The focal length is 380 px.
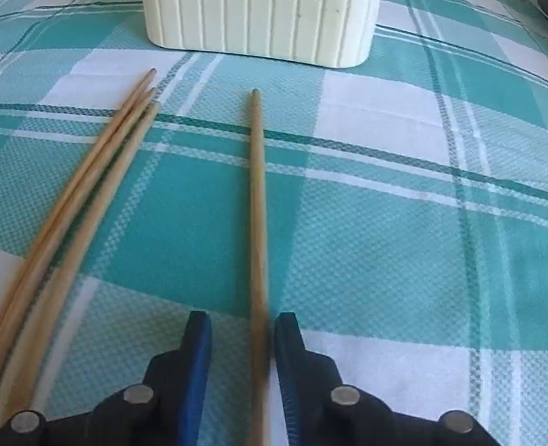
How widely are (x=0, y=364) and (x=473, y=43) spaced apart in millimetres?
415

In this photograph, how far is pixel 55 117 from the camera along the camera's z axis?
0.19 metres

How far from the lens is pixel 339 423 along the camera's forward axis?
6.9 centimetres

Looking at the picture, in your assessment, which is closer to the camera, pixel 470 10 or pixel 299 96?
pixel 299 96

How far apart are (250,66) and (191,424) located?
8.25 inches

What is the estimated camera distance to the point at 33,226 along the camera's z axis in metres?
0.14

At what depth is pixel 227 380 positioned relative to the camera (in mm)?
115

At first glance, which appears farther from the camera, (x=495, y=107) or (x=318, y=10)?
(x=495, y=107)

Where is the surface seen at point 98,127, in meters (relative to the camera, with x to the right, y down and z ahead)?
(-0.094, -0.052, 0.183)

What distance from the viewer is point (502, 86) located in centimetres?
24.9

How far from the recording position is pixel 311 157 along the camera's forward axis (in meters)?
0.18

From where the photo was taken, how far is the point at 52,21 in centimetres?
27.3

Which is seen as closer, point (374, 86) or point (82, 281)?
point (82, 281)

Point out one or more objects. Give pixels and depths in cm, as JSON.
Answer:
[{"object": "cream utensil holder", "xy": [262, 8], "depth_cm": 20.3}, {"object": "single chopstick", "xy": [259, 198], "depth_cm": 15.9}]

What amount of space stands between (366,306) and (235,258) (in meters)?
0.05

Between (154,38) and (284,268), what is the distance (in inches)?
7.54

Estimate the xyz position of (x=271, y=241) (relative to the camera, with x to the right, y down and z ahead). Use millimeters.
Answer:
(-1, 7, 149)

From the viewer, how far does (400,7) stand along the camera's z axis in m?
0.33
